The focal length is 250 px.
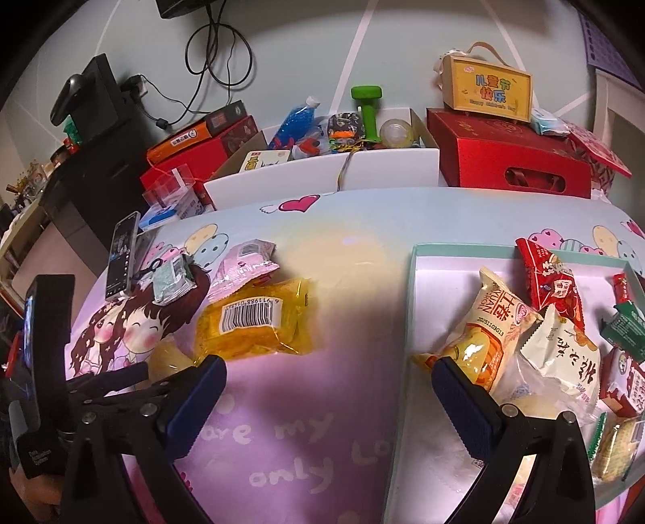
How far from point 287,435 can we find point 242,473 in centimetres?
4.9

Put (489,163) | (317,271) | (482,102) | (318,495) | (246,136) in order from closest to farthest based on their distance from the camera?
(318,495)
(317,271)
(489,163)
(482,102)
(246,136)

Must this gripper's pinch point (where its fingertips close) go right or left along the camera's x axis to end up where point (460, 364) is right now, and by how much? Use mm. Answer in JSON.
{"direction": "right", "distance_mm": 79}

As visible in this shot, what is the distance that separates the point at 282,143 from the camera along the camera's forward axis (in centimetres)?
51.3

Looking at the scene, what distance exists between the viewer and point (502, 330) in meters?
0.124

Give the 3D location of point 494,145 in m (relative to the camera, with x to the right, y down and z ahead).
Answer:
(0.273, -0.226, 0.287)

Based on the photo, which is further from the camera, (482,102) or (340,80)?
(340,80)

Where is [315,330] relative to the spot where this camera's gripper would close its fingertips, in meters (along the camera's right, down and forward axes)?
(-0.010, 0.002, 0.073)

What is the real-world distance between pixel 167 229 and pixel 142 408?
44.3 centimetres

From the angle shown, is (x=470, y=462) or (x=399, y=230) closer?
(x=470, y=462)

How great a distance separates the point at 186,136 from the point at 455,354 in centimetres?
63.9

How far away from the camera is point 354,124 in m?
0.482

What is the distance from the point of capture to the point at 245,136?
53.3 centimetres

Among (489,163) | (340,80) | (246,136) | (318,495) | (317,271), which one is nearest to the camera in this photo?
(318,495)

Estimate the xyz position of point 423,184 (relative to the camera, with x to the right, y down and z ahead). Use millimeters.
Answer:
(146, -151, 334)

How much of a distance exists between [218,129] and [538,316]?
2.113ft

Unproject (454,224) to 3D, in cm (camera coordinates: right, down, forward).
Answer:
(14.4, -6.8, 24.8)

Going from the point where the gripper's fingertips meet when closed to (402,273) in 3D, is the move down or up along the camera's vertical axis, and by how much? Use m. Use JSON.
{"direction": "up", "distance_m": 0.046}

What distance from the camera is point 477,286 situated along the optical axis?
0.622 ft

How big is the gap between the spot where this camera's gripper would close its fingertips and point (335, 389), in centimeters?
5.5

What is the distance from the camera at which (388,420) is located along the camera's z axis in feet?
0.478

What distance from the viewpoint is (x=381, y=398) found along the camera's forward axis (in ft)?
0.514

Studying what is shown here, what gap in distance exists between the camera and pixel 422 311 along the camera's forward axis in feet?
0.621

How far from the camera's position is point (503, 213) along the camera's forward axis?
24.3cm

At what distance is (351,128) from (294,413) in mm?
553

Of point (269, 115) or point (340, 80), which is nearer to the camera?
point (340, 80)

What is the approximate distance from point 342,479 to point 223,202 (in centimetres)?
45.5
